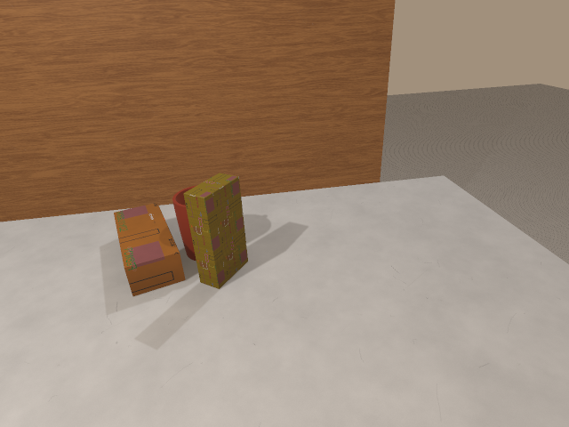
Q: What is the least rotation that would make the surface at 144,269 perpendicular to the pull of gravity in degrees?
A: ~90°
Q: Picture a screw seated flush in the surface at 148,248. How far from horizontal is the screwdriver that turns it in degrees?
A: ~90°
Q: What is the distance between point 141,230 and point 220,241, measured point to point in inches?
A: ~5.5 inches
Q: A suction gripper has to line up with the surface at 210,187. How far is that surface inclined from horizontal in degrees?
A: ~1°
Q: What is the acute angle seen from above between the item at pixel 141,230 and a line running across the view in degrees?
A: ~64°
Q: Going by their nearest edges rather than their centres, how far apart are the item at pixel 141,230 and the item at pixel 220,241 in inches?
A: ~0.9 inches
